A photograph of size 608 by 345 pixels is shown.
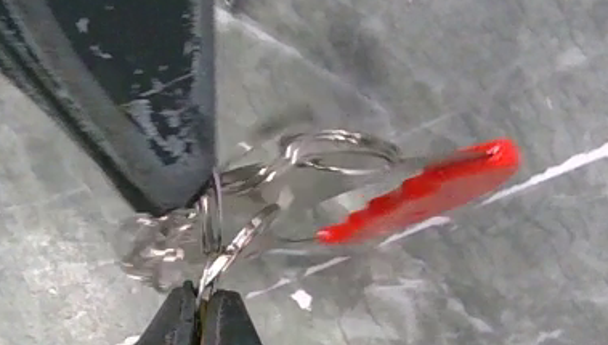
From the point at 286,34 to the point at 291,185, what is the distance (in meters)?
0.062

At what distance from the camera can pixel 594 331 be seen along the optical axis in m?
0.257

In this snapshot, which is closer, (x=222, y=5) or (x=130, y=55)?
(x=130, y=55)

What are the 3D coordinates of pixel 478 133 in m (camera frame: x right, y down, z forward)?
(0.066, -0.014, 0.274)

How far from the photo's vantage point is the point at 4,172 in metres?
0.286

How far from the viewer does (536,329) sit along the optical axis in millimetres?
259

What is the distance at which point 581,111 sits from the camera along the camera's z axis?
273 mm

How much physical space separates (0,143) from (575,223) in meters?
0.232

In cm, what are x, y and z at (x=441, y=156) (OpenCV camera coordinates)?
(5.2, -0.6, 27.3)

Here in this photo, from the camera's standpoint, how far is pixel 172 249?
27.3cm

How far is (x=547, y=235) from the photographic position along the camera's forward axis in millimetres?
265

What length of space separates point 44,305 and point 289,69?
0.139m

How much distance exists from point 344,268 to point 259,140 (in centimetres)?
6.1

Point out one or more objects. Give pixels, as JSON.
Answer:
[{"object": "red strip", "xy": [417, 193]}, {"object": "keys", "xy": [226, 252]}]

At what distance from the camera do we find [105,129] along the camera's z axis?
0.333ft

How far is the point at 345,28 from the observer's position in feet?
0.939

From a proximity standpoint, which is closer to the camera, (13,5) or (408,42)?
(13,5)

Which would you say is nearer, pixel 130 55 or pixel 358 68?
pixel 130 55
